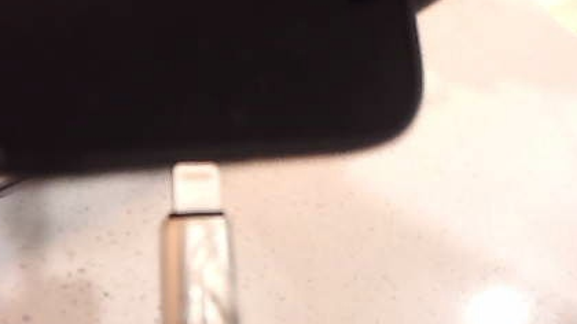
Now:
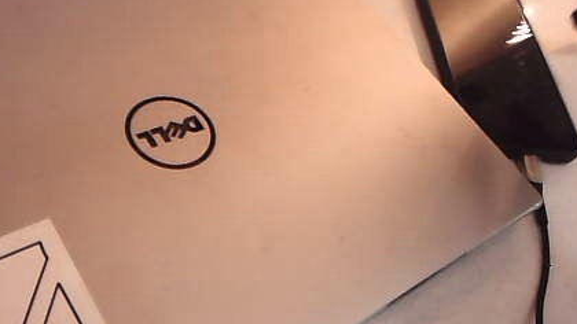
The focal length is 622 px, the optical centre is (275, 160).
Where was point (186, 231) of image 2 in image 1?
out of view
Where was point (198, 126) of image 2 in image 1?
out of view
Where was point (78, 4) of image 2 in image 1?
out of view
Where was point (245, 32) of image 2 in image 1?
out of view
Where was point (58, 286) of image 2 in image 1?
out of view
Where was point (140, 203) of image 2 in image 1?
out of view
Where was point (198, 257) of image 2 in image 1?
out of view
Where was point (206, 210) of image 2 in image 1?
out of view
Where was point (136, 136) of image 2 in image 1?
out of view
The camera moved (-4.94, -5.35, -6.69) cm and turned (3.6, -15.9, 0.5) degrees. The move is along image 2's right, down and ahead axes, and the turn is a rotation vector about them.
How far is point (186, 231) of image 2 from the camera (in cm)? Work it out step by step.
Same point in image 1: out of view, so can't triangulate
Estimated depth ≈ 25.1 cm
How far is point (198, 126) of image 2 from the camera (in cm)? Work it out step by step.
Same point in image 1: out of view, so can't triangulate
Estimated depth ≈ 28.3 cm
